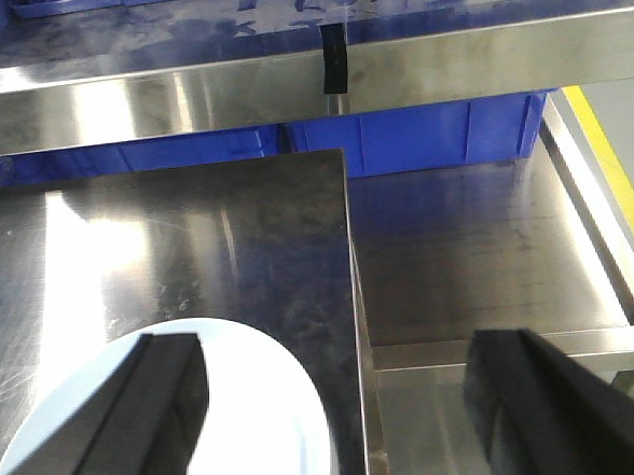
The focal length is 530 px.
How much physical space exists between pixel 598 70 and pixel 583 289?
51.6cm

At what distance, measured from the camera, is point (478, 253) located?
910 mm

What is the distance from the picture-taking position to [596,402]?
0.08 m

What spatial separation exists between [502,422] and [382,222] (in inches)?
36.13

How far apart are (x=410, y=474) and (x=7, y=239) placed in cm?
90.9

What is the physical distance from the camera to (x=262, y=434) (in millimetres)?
310

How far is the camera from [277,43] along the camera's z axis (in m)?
0.41

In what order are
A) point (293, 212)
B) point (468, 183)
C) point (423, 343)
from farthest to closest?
point (468, 183) > point (423, 343) > point (293, 212)

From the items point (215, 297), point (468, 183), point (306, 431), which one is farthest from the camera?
point (468, 183)

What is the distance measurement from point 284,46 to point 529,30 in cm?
17.7

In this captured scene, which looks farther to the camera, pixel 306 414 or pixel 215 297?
pixel 215 297

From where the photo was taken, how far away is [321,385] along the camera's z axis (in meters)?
0.33

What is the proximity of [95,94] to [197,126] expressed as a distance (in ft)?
0.26

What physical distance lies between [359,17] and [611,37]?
0.608ft

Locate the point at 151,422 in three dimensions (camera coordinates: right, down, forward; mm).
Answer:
(-26, 29, 86)

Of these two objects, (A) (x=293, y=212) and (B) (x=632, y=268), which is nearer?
(A) (x=293, y=212)

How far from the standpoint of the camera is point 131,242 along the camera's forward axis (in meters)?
0.44

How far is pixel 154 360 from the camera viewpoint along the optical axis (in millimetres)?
100

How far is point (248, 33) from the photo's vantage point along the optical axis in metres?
0.45

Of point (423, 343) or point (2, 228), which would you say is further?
point (423, 343)

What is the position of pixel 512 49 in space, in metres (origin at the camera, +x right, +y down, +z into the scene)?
(0.142, -0.137, 0.386)

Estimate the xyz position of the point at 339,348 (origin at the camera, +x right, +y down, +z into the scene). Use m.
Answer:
(0.014, 0.071, 0.343)

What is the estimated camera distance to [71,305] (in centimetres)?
40.2
